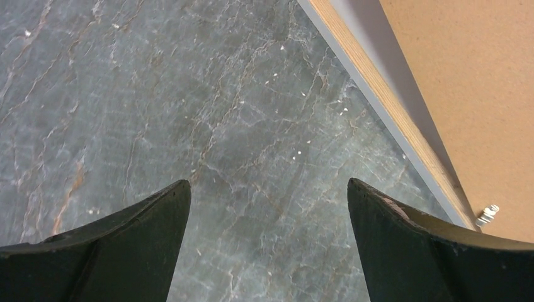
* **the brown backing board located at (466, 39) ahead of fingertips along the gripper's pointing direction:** 97 mm
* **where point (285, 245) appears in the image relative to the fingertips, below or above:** below
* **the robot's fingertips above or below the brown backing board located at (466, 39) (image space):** below
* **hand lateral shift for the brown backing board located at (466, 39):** 138 mm to the right
